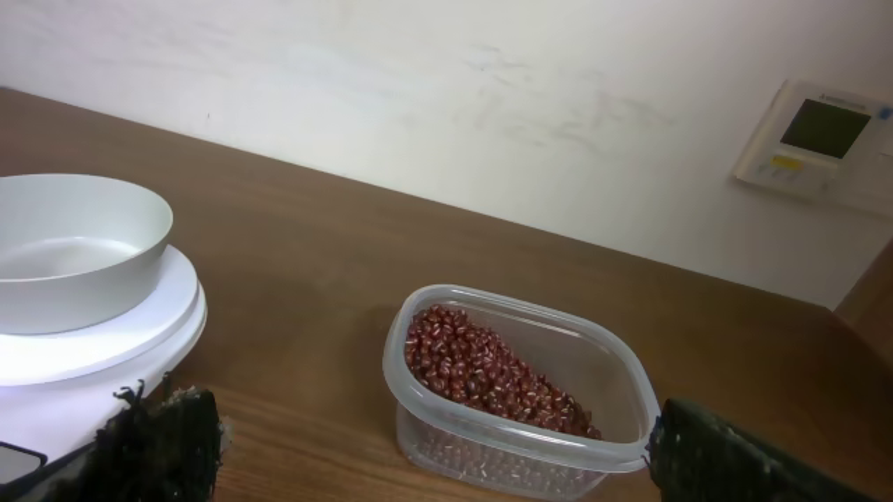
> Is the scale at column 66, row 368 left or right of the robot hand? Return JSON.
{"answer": "left"}
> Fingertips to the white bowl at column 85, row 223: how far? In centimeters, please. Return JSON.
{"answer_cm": 32.8}
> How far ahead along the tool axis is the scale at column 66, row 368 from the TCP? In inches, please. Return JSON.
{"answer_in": 4.5}
